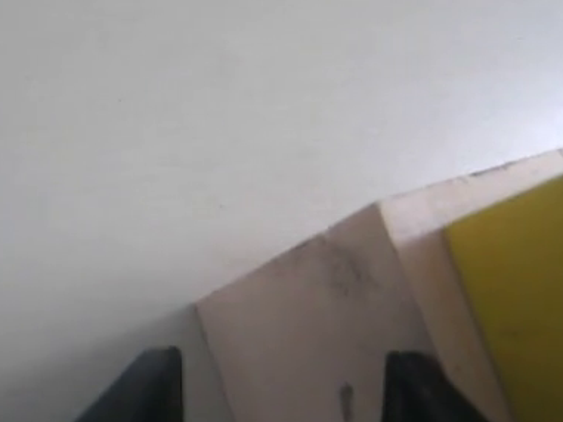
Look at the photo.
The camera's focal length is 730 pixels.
How distant is the surface at column 386, row 403 from the surface at column 411, row 247?
about 28 millimetres
Can you tell me which is farther away, the surface at column 333, row 154 or the surface at column 386, row 403?
the surface at column 333, row 154
I'd like to know how much farther the surface at column 247, row 313 is than the surface at column 413, row 366 from where the camera is.
about 56 millimetres
How far into the scene is the surface at column 411, row 247, counting from the camera?
about 127 millimetres
Depth to the surface at column 404, row 83, please.
about 250 millimetres
How far is the surface at column 404, row 83 away from the surface at column 247, row 313?
about 119 millimetres
What is the distance between the camera and the surface at column 395, row 391?
about 108 millimetres
